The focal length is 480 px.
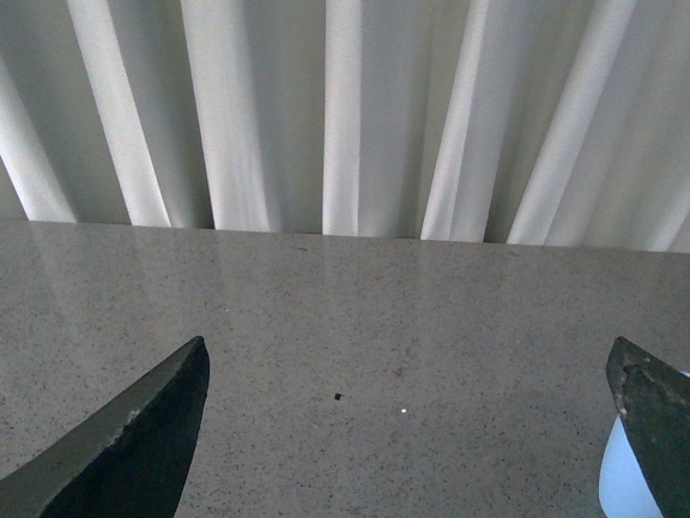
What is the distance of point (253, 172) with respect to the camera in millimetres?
606

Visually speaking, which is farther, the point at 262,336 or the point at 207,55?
the point at 207,55

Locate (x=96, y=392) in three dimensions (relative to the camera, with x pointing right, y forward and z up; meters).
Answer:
(-0.216, 0.420, -0.116)

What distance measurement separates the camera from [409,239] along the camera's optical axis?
2.120 feet

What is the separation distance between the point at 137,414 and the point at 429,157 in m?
0.576

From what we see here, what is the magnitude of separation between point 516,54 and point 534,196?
177mm

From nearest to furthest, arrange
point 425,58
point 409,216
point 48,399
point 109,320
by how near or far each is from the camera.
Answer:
point 48,399, point 109,320, point 425,58, point 409,216

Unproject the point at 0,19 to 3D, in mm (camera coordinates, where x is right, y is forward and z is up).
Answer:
(-382, 535, 265)

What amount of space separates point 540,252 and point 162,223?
1.681 ft

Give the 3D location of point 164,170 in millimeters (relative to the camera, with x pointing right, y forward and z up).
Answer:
(-231, 616, 113)

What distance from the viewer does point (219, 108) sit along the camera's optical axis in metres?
0.557

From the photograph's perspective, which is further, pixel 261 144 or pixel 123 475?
pixel 261 144

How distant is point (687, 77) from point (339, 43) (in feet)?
1.275

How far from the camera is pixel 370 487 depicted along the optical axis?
348 mm

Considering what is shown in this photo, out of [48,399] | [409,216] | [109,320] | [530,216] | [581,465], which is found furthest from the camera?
[409,216]

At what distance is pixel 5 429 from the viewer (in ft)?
1.268

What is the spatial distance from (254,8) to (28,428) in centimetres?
44.5

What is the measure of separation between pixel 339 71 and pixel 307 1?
0.084m

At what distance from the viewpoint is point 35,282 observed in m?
0.554

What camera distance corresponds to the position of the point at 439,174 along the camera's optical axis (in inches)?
23.21

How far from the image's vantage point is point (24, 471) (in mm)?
65

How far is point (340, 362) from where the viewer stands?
45.2cm

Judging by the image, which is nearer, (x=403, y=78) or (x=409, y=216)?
(x=403, y=78)
